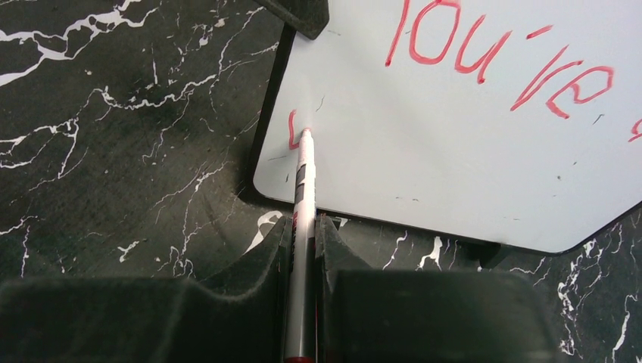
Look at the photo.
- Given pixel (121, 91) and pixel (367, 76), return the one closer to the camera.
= pixel (367, 76)
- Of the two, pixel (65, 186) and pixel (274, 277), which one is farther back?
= pixel (65, 186)
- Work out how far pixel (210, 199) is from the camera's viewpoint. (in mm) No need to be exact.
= 237
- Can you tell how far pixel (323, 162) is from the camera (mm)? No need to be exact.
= 207
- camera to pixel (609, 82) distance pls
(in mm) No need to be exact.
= 176
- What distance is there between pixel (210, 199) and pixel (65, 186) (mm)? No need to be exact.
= 89
